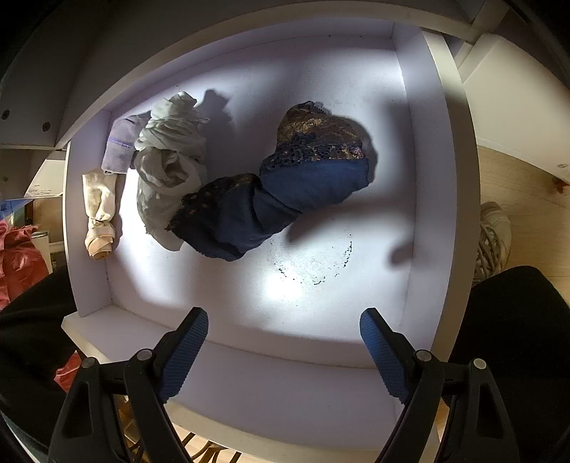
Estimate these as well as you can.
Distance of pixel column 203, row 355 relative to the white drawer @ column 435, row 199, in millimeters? 275 millimeters
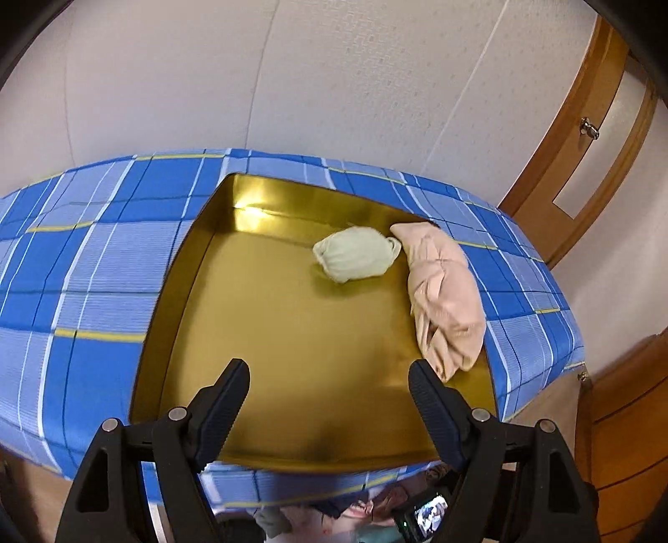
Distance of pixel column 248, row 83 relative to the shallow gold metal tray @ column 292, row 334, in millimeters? 401 millimeters
